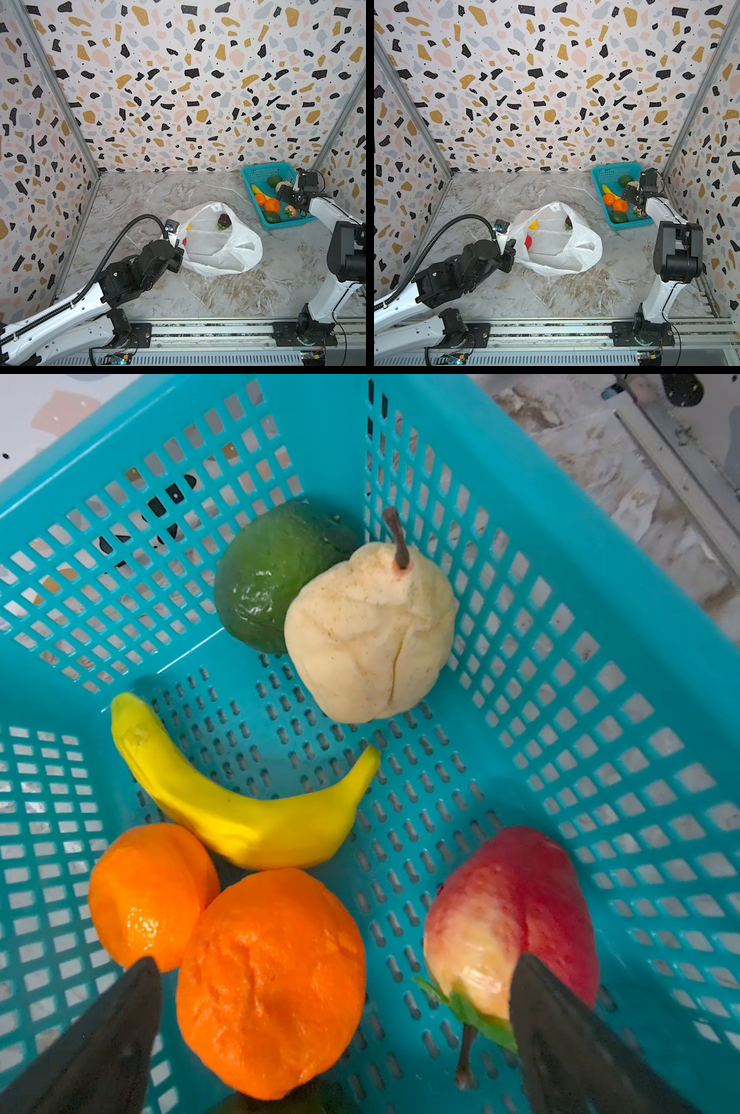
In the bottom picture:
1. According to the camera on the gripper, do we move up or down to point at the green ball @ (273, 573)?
up
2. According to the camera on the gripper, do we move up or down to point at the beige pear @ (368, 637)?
up
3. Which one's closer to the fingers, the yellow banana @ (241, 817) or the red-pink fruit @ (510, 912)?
the red-pink fruit
